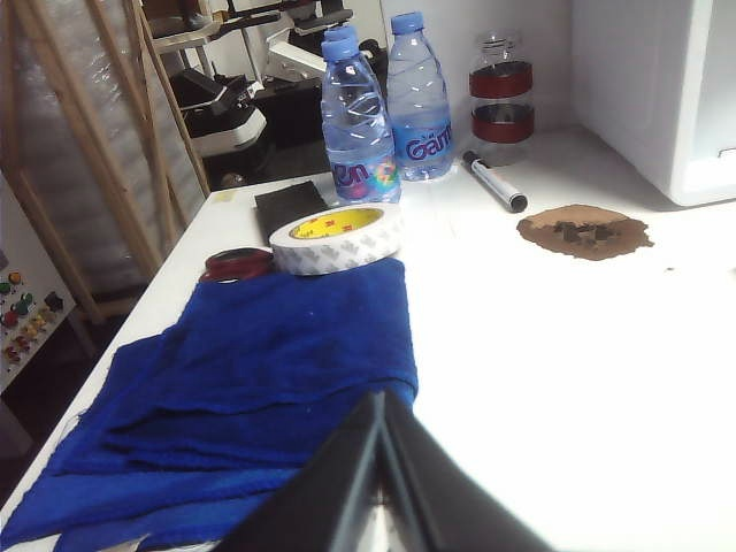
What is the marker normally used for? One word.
Writing
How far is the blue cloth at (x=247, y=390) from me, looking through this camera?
It's about 336 mm away.
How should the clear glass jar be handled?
Grip it gently around its body and keep it upright, since glass can break.
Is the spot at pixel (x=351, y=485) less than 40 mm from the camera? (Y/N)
N
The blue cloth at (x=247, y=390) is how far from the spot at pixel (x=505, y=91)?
Just about 423 mm.
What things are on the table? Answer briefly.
Blue cloth, tape rolls, water bottles, marker, glass jar, brown spill
